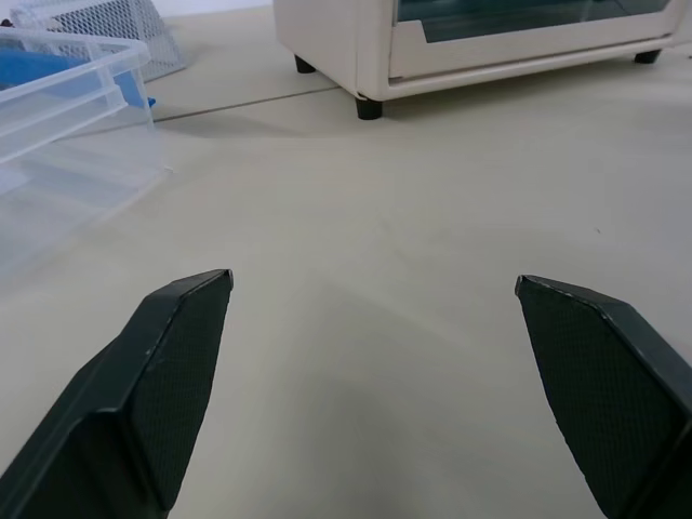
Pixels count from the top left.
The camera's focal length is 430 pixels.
> Estimate how far from the lens the point at (406, 311) is.
A) 16cm
B) 43cm
C) 26cm
D) 10cm
A
> How much distance separates the camera from the point at (371, 298)?
A) 17cm
B) 5cm
C) 3cm
D) 9cm
A
> Which one's nearer, the point at (168, 198) or the point at (634, 345)?
A) the point at (634, 345)
B) the point at (168, 198)
A
> Give me the range from the camera to the point at (160, 497).
A) 11cm
B) 6cm
C) 20cm
B
> Give me the depth of the point at (596, 311).
A) 14cm
B) 28cm
C) 7cm
D) 55cm
C
> What's the distance to the point at (213, 292) from the camera position?
A) 3cm
B) 5cm
C) 9cm
D) 14cm
C
